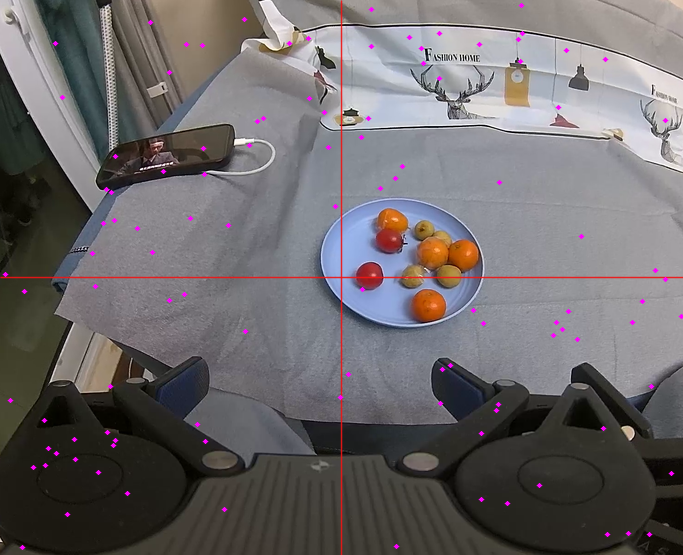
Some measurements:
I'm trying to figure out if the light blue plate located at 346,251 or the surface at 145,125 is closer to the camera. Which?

The light blue plate located at 346,251.

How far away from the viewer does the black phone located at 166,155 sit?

313 millimetres.

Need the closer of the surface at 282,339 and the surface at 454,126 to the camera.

The surface at 282,339.

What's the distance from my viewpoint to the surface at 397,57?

595 millimetres.

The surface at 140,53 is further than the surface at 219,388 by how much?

320 millimetres.

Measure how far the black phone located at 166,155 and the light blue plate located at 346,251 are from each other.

239 millimetres.

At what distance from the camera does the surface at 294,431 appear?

297 millimetres.

